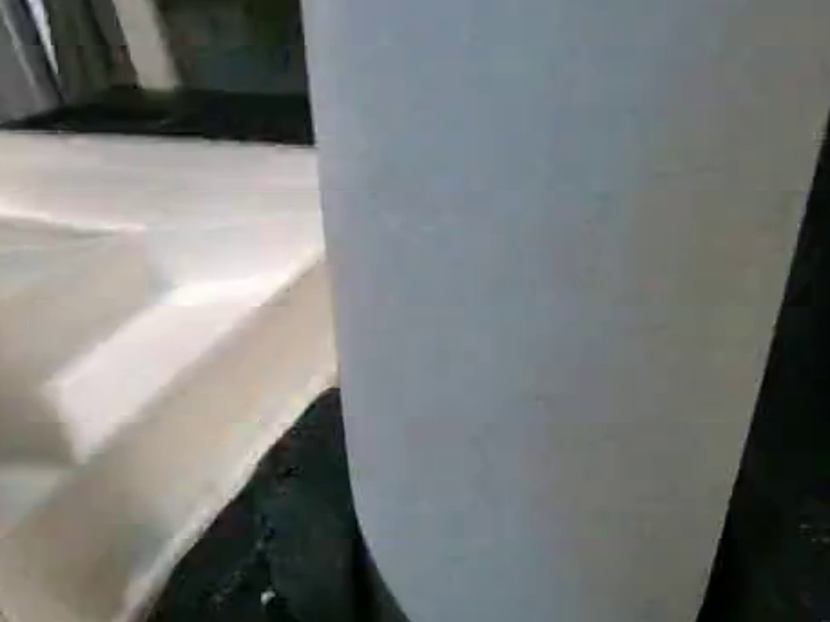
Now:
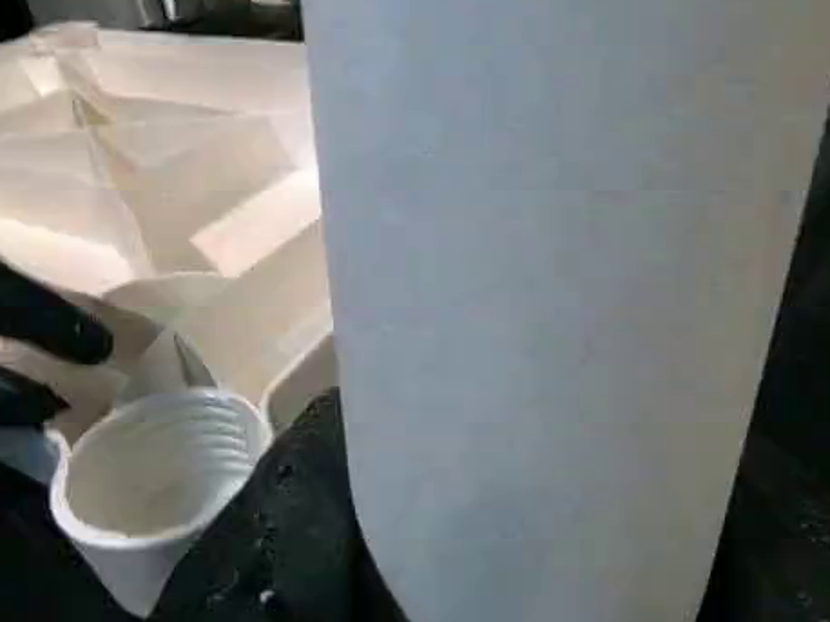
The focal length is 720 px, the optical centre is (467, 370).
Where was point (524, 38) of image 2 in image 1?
out of view
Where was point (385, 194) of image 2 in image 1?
moved
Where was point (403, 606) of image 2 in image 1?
on the gripper
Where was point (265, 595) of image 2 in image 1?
on the gripper
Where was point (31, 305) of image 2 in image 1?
out of view
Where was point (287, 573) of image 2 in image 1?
on the gripper
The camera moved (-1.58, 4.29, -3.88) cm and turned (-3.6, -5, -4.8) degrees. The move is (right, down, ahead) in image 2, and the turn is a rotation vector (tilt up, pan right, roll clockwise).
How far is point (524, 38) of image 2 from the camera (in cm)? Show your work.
Match in image 1: out of view, so can't triangulate
Depth ~ 4.5 cm
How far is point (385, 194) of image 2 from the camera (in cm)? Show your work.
Match in image 1: it moved, so can't triangulate
Depth ~ 5.3 cm
